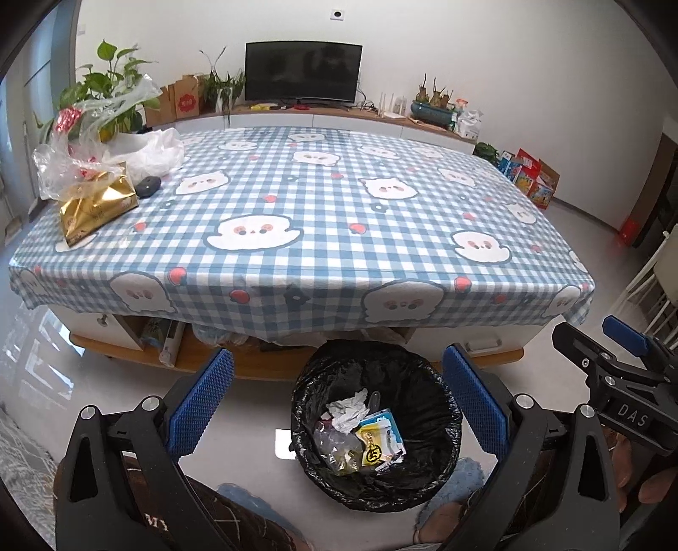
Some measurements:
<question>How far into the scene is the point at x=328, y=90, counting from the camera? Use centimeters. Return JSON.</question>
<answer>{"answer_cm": 136.3}</answer>
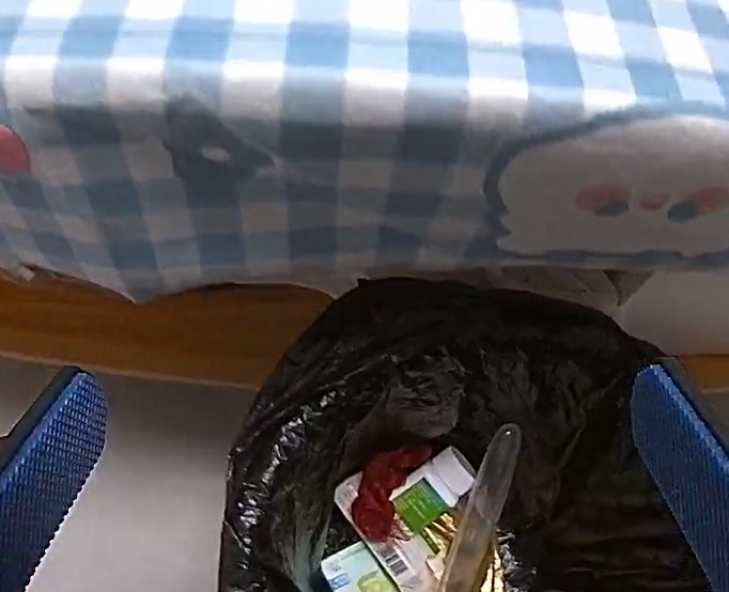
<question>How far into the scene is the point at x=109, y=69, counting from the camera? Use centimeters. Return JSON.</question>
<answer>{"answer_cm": 14.6}</answer>
